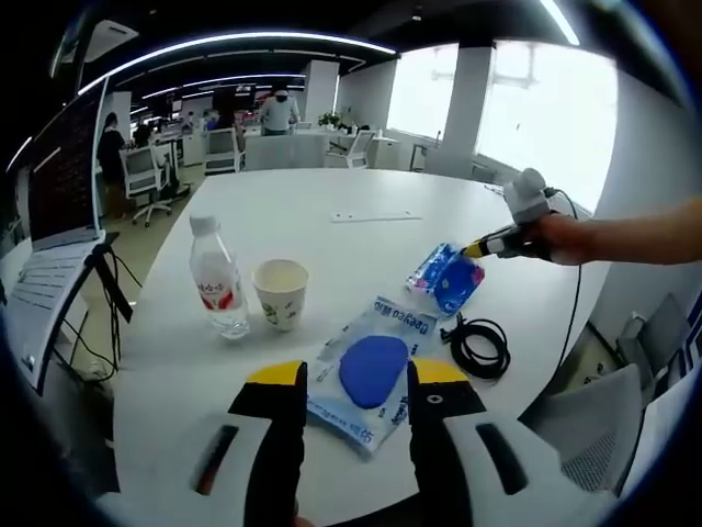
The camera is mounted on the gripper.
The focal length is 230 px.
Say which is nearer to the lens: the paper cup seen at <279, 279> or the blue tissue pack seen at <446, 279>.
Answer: The paper cup, I think.
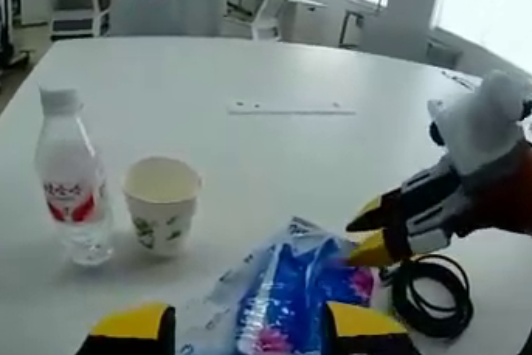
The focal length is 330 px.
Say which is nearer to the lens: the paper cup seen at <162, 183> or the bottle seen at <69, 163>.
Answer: The bottle, I think.
